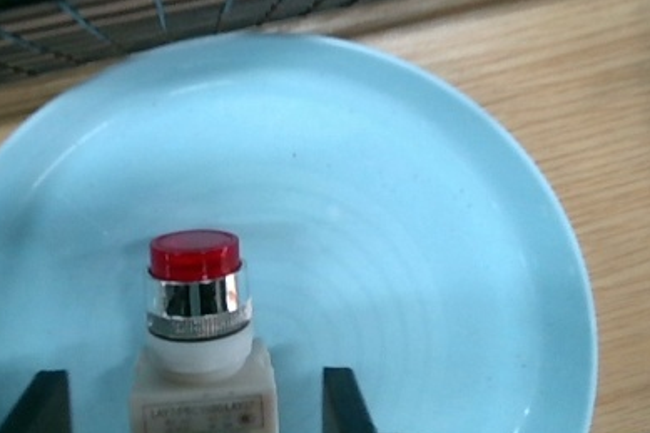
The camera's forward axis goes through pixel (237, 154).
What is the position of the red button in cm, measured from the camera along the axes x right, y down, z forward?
-1.3, 2.5, 16.3
